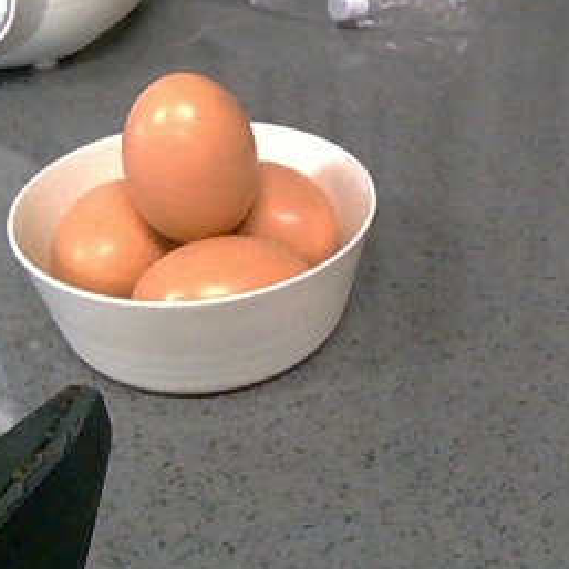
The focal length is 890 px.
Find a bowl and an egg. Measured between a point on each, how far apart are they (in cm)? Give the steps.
Bowl: at (218, 344), depth: about 25.7 cm
Egg: at (189, 140), depth: about 26.7 cm
Gap across the image: about 6.1 cm
Depth gap = 26.7 - 25.7 = 1.0 cm
Straight-line distance = sqrt(gap across the image^2 + depth gap^2) = sqrt(6.1^2 + 1.0^2) = 6.2 cm
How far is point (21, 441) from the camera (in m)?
0.09
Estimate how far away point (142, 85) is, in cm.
50.2
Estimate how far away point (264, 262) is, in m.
0.27
